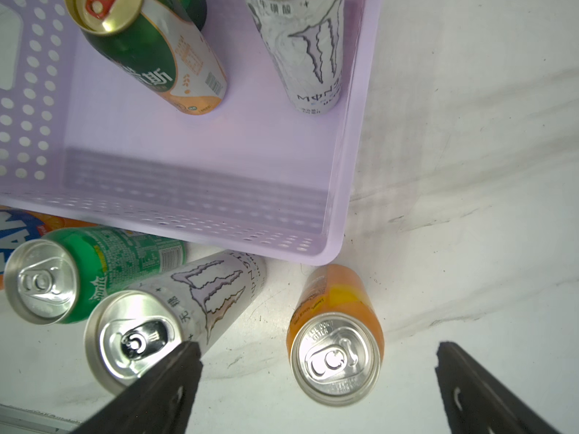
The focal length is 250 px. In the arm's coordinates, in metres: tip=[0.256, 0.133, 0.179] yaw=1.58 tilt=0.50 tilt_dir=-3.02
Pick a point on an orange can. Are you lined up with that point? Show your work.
Orange can: at (336, 334)
Going straight down, the gripper lands at: (326, 306)
Error right in the picture ≈ 0.007 m
Error up in the picture ≈ -0.015 m
Picture right, in the arm's axes = (cos(yaw), sin(yaw)) = (cos(1.58), sin(1.58)) = (-0.009, 1.000)
Picture up, in the arm's axes = (-sin(yaw), cos(yaw)) = (-1.000, -0.009)
Move = error right · picture right + error up · picture up = 0.007 · (-0.009, 1.000) + (-0.015) · (-1.000, -0.009) = (0.015, 0.007) m
Target = tip + move = (0.256, 0.133) + (0.015, 0.007) = (0.271, 0.140) m
Length of the move = √(0.015² + 0.007²) = 0.017 m
Lined up (within 0.02 m)? 0.017 < 0.02, so yes
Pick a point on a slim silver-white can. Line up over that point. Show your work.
Slim silver-white can: at (299, 23)
Going straight down, the gripper lands at: (326, 306)
Error right in the picture ≈ -0.014 m
Error up in the picture ≈ 0.147 m
Picture right, in the arm's axes = (cos(yaw), sin(yaw)) = (cos(1.58), sin(1.58)) = (-0.009, 1.000)
Picture up, in the arm's axes = (-sin(yaw), cos(yaw)) = (-1.000, -0.009)
Move = error right · picture right + error up · picture up = -0.014 · (-0.009, 1.000) + 0.147 · (-1.000, -0.009) = (-0.147, -0.015) m
Target = tip + move = (0.256, 0.133) + (-0.147, -0.015) = (0.109, 0.118) m
Length of the move = √((-0.147)² + (-0.015)²) = 0.148 m
Already lined up (within 0.02 m)? 0.148 ≥ 0.02, so no
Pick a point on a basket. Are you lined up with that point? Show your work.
Basket: at (238, 177)
Going straight down, the gripper lands at: (326, 306)
Error right in the picture ≈ -0.099 m
Error up in the picture ≈ 0.094 m
Picture right, in the arm's axes = (cos(yaw), sin(yaw)) = (cos(1.58), sin(1.58)) = (-0.009, 1.000)
Picture up, in the arm's axes = (-sin(yaw), cos(yaw)) = (-1.000, -0.009)
Move = error right · picture right + error up · picture up = -0.099 · (-0.009, 1.000) + 0.094 · (-1.000, -0.009) = (-0.093, -0.100) m
Target = tip + move = (0.256, 0.133) + (-0.093, -0.100) = (0.163, 0.033) m
Length of the move = √((-0.093)² + (-0.100)²) = 0.137 m
Lined up (within 0.02 m)? 0.137 ≥ 0.02, so no
